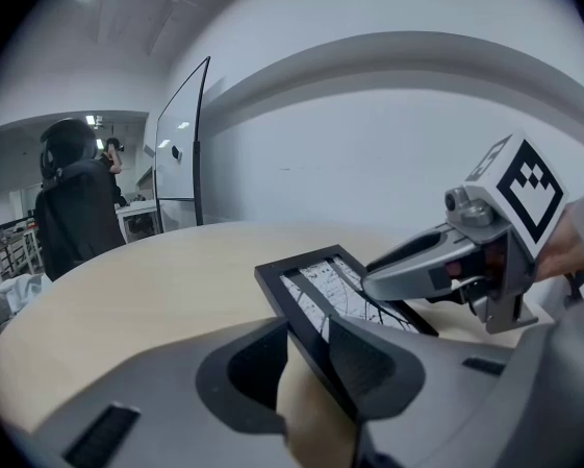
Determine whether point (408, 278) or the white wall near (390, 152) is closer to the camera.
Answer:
It looks like point (408, 278) is nearer.
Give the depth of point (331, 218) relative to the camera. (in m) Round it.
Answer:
About 0.71 m from the camera.
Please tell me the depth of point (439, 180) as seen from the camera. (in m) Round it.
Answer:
Maybe 0.41 m.
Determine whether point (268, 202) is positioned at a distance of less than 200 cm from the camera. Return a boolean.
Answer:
true
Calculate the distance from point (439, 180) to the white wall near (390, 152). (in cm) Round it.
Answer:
21 cm or so.
